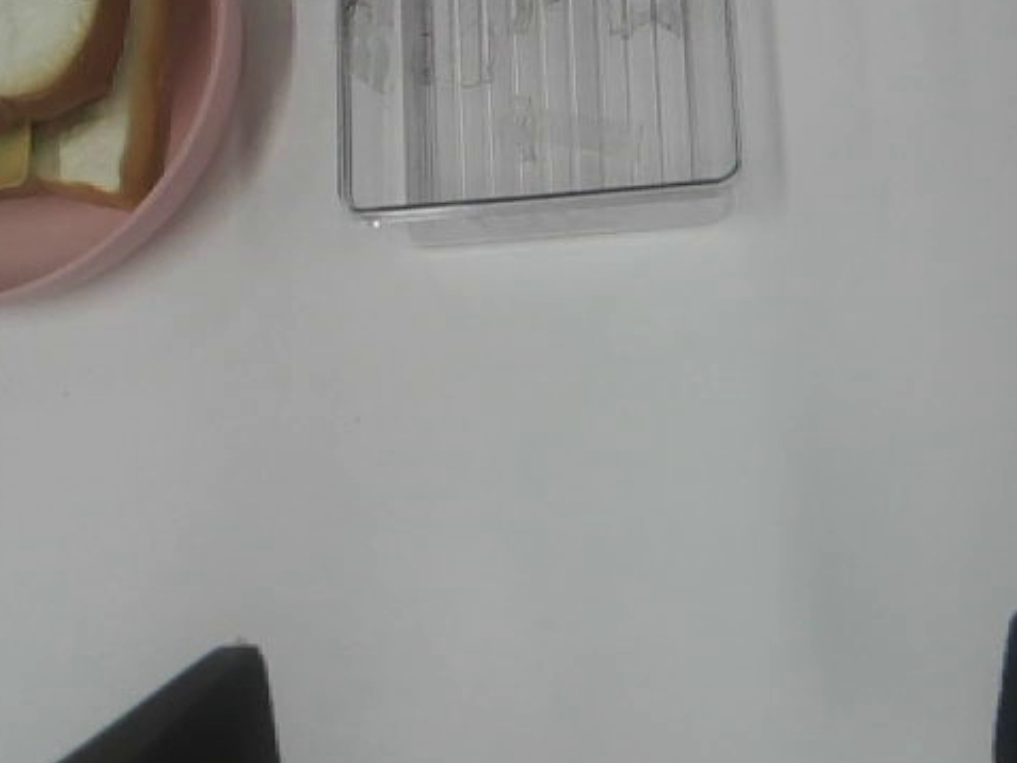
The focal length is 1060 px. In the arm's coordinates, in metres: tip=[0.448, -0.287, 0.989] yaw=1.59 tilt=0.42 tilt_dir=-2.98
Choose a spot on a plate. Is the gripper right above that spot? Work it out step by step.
Plate: at (11, 248)
Going straight down, the gripper lands at: (643, 556)
Offset right in the picture ≈ -0.238 m
Offset up in the picture ≈ 0.112 m
Picture right, in the arm's axes = (cos(yaw), sin(yaw)) = (cos(1.59), sin(1.59)) = (-0.019, 1.000)
Picture up, in the arm's axes = (-sin(yaw), cos(yaw)) = (-1.000, -0.019)
Move = offset right × picture right + offset up × picture up = -0.238 × (-0.019, 1.000) + 0.112 × (-1.000, -0.019) = (-0.107, -0.240) m
New position = tip + move = (0.448, -0.287) + (-0.107, -0.240) = (0.341, -0.527) m
Distance to move = √((-0.107)² + (-0.240)²) = 0.263 m
Lined up (within 0.02 m)? 0.263 ≥ 0.02, so no
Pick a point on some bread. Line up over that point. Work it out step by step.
Bread: at (30, 28)
Going straight down, the gripper lands at: (643, 556)
Offset right in the picture ≈ -0.207 m
Offset up in the picture ≈ 0.176 m
Picture right, in the arm's axes = (cos(yaw), sin(yaw)) = (cos(1.59), sin(1.59)) = (-0.019, 1.000)
Picture up, in the arm's axes = (-sin(yaw), cos(yaw)) = (-1.000, -0.019)
Move = offset right × picture right + offset up × picture up = -0.207 × (-0.019, 1.000) + 0.176 × (-1.000, -0.019) = (-0.172, -0.210) m
New position = tip + move = (0.448, -0.287) + (-0.172, -0.210) = (0.276, -0.497) m
Distance to move = √((-0.172)² + (-0.210)²) = 0.271 m
Lined up before moving (within 0.02 m)? 0.271 ≥ 0.02, so no
